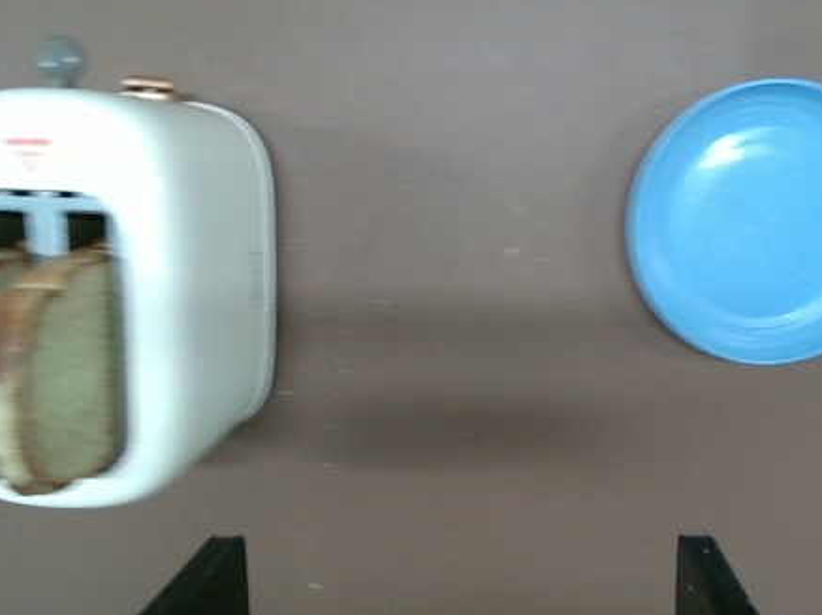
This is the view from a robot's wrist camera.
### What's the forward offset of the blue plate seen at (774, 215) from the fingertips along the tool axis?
~36.2 cm

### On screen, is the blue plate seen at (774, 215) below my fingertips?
no

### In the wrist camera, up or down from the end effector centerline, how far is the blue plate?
7.3 cm up

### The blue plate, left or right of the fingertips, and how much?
19.8 cm right

